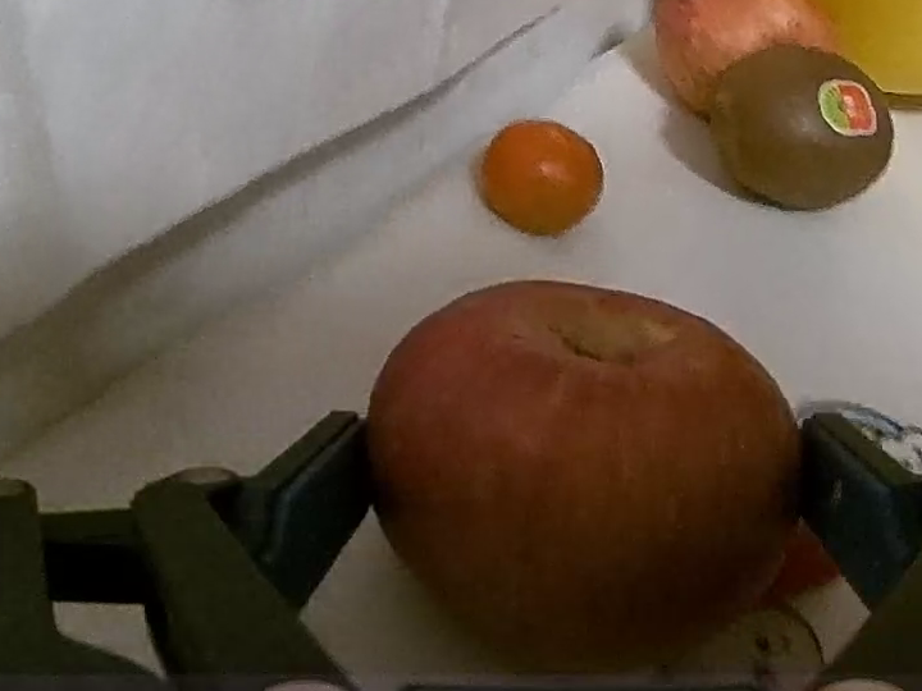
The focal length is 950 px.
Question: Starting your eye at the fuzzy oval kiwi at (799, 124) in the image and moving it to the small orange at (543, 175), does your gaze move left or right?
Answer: left

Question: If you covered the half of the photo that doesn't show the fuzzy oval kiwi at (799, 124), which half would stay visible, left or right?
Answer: right

